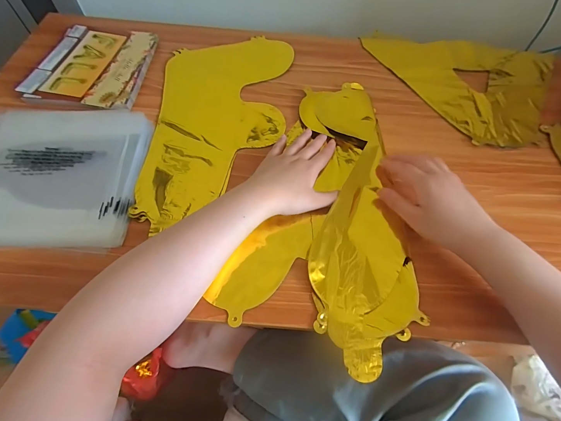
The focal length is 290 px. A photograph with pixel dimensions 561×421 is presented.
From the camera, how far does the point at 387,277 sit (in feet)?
1.118

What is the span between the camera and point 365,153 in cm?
41.7

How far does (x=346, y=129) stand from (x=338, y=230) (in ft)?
0.585

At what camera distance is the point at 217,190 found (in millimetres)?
394

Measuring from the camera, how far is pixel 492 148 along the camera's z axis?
0.453m

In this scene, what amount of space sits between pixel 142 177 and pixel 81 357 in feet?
0.756

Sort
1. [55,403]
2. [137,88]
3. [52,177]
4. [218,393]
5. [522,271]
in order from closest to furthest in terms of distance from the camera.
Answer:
[55,403] < [522,271] < [52,177] < [137,88] < [218,393]

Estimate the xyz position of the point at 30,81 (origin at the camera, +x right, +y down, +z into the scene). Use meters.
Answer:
(-0.396, -0.204, 0.454)

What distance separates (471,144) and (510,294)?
25.4 cm

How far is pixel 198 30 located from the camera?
22.51 inches

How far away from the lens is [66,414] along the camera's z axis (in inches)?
8.64

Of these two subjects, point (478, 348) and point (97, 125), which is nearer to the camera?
point (97, 125)

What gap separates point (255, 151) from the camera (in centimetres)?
43.5

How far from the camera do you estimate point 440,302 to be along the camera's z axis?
336mm

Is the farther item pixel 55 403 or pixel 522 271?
pixel 522 271

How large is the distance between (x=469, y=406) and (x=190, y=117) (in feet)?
1.804

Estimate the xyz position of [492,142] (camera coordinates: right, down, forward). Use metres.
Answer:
(0.338, -0.109, 0.457)

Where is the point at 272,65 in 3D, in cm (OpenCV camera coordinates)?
(-1.4, -26.5, 52.4)

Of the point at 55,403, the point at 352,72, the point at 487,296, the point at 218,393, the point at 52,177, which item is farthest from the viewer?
the point at 218,393

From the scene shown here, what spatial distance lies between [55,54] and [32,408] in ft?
1.757

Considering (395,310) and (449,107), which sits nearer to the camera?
(395,310)

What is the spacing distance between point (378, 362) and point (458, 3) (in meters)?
0.838

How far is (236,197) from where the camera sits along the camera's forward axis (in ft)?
1.091
